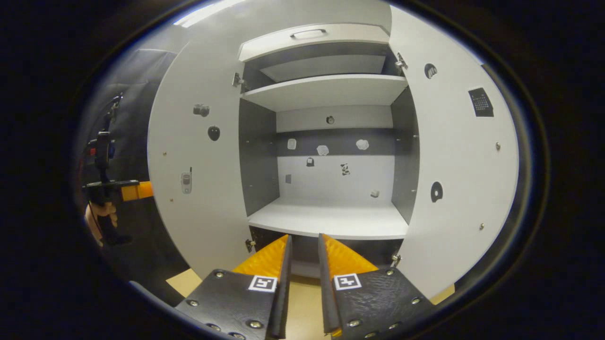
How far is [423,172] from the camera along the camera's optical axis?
9.73 inches

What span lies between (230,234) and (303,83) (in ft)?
1.702

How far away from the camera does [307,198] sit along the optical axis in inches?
27.27

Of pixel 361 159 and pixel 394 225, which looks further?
pixel 361 159

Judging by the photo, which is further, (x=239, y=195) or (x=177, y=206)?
(x=239, y=195)

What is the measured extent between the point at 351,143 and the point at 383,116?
19.3cm

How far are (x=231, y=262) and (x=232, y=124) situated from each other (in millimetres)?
461

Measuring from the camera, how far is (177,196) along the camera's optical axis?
217 millimetres

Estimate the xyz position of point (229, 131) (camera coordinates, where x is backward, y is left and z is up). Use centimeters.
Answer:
(-35.8, 20.2, 12.8)

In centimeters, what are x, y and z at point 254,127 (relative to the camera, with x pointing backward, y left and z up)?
(-49.6, 17.7, 18.8)

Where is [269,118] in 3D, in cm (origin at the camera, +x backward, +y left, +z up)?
(-58.4, 14.7, 26.1)

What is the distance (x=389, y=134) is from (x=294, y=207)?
1.662ft

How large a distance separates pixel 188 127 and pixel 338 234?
46.3 centimetres

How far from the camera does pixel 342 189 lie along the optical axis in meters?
0.638

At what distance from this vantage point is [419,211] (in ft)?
0.827

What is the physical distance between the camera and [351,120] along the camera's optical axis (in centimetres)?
56.1

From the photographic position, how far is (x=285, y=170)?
69.1cm

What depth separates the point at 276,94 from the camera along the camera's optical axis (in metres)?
0.410

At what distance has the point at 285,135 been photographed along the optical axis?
651 millimetres

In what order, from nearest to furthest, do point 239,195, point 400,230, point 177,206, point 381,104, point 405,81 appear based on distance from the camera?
point 177,206, point 405,81, point 400,230, point 239,195, point 381,104

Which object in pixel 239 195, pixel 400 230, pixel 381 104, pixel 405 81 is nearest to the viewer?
pixel 405 81

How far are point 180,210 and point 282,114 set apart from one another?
1.919ft

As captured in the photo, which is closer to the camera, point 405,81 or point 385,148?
point 405,81
